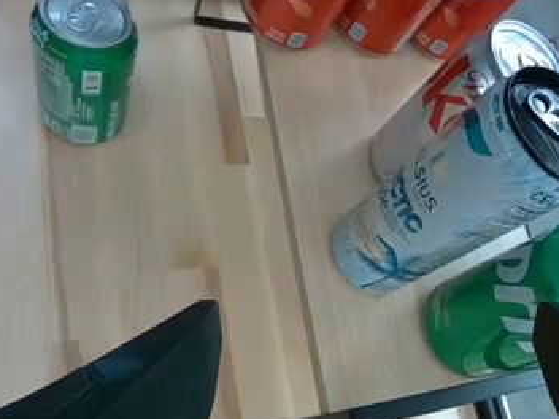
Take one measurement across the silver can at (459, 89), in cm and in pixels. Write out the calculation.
True size ≈ 12.2 cm
Edges: (371, 144), (545, 37)
Size in the image = sqrt((545 - 371)^2 + (144 - 37)^2) = 204 px
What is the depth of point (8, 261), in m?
0.367
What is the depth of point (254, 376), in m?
0.417
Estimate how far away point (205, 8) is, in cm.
52.2
